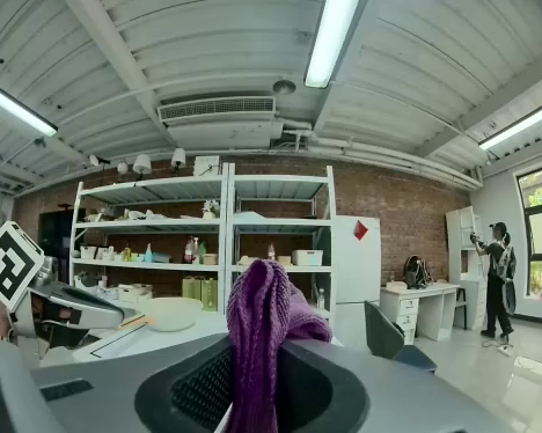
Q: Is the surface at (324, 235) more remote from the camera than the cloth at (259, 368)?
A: yes
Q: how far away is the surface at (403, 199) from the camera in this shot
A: Roughly 257cm.
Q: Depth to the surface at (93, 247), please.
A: 139cm, roughly.
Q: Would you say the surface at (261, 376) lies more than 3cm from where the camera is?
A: yes
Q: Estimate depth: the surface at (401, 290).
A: It's 173cm away.
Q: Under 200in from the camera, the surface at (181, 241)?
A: yes
